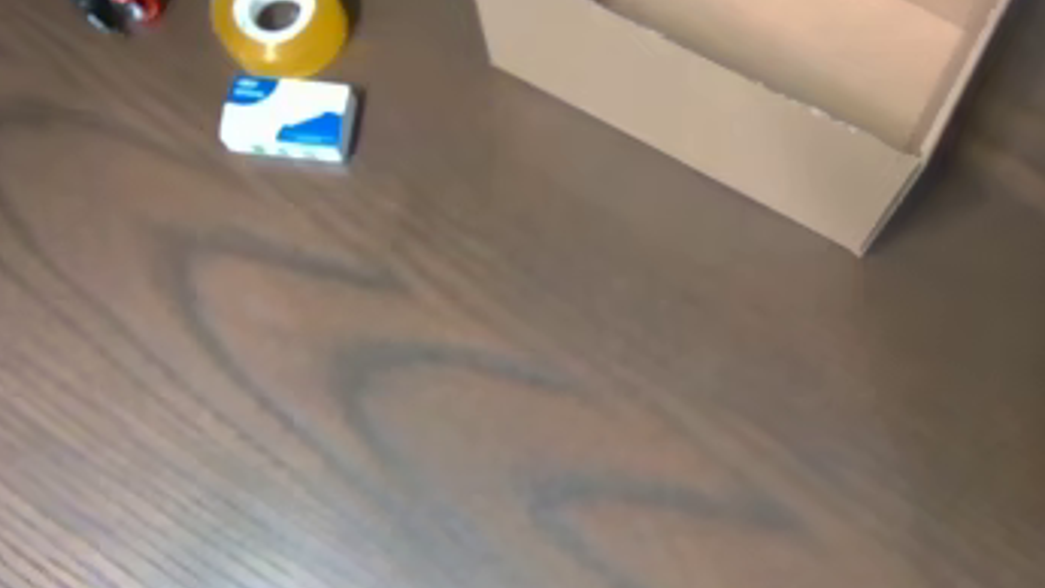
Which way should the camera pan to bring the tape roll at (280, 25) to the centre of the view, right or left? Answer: Left
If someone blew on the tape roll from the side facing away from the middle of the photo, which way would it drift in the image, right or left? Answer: Right
